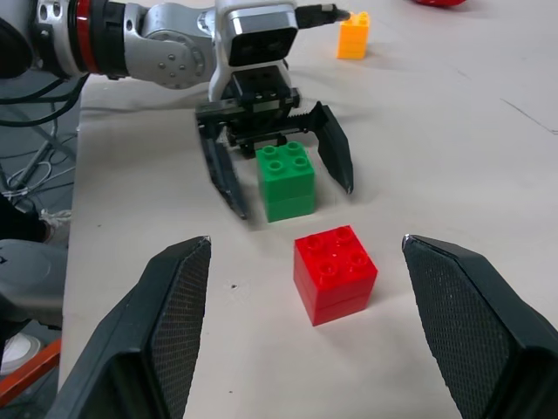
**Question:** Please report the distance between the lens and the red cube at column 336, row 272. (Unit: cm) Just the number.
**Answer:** 15.2

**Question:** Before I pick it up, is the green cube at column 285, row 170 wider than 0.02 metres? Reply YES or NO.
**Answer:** YES.

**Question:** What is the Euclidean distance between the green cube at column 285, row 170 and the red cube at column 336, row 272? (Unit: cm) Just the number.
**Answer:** 7.6

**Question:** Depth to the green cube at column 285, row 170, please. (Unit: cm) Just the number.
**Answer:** 20.5

